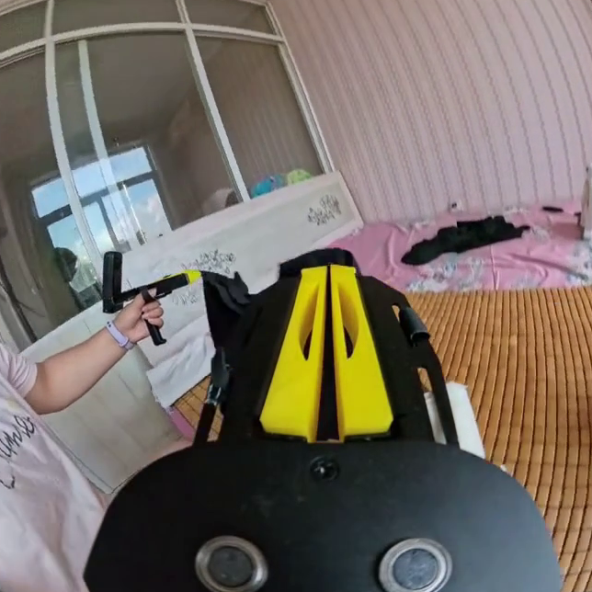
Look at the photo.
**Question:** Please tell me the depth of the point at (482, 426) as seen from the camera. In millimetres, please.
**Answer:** 461

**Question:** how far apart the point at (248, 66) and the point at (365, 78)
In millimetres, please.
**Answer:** 895

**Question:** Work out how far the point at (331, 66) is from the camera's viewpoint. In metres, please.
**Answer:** 1.457

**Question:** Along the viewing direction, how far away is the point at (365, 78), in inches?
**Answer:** 54.3

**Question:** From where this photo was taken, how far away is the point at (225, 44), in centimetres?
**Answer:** 127.6

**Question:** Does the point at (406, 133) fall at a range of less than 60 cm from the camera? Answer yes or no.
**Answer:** no

